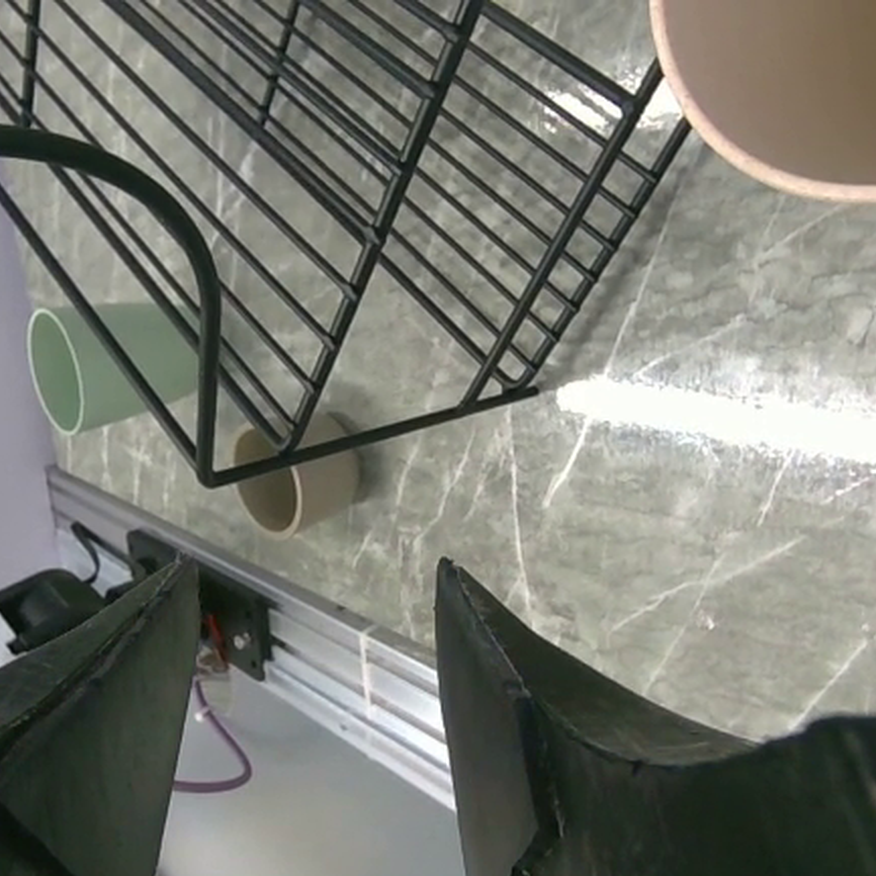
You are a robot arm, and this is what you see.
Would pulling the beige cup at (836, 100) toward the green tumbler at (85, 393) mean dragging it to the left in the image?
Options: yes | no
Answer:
yes
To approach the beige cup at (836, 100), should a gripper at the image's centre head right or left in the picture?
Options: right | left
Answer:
right
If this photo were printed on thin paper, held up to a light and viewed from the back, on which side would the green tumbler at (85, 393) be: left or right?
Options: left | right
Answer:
right
